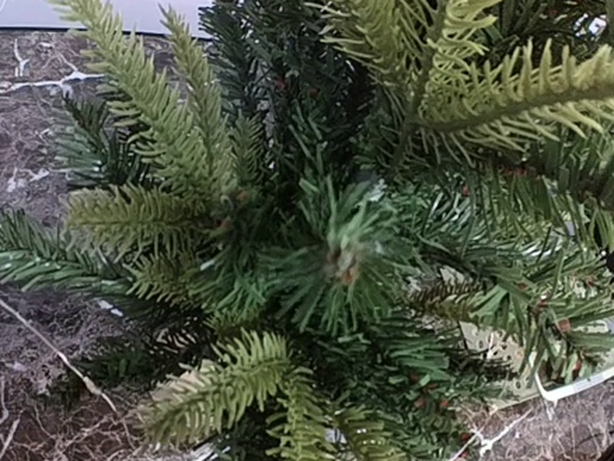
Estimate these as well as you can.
how far away is pixel (247,345) from the camera in this shot
Answer in mm.
=> about 145 mm
How far back from the lens is pixel (477,160) in mm?
=> about 112 mm
Please report the distance between the lens and pixel (531,414). Answer in mm.
=> about 510 mm
When you look at this picture and think about how far things are from the camera, which would you say is nearer, pixel (261,87) or pixel (394,117)?
=> pixel (394,117)
Looking at this photo, what's the depth of pixel (561,307) in mm?
=> about 126 mm
How far is pixel (202,132) from me, looking through this camera in mm?
=> about 161 mm
